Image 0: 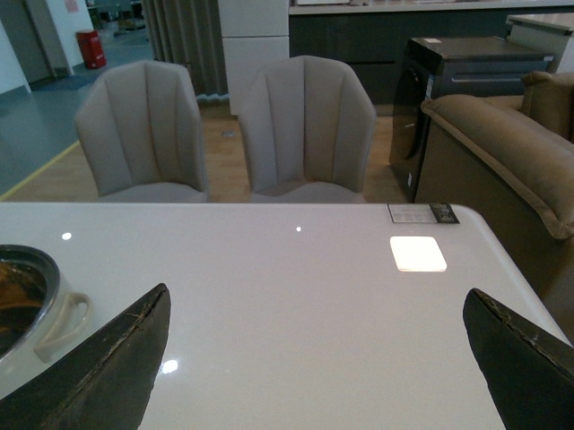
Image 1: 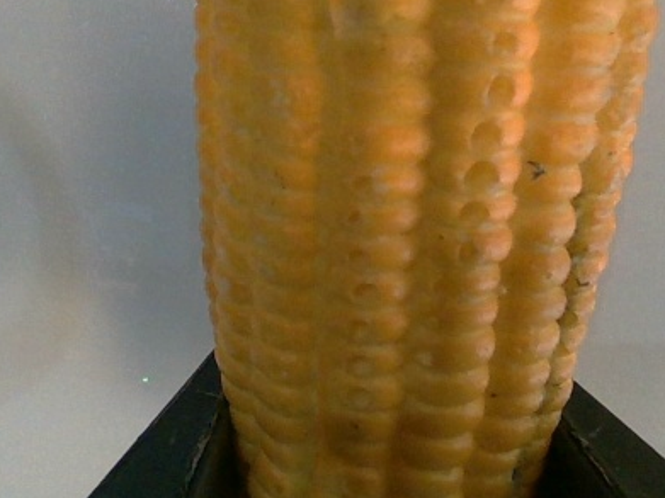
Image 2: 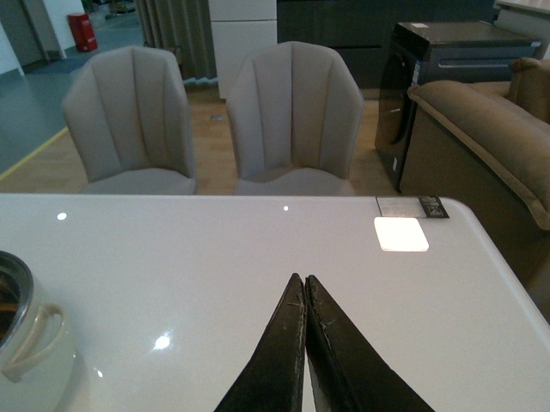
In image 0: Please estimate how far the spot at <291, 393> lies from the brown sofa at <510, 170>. 1.047 metres.
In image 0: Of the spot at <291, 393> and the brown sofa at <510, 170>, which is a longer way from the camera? The brown sofa at <510, 170>.
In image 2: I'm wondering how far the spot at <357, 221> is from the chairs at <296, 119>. 0.637 metres.
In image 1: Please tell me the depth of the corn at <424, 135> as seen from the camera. 0.059 metres.
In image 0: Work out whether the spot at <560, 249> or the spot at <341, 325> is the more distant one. The spot at <560, 249>.
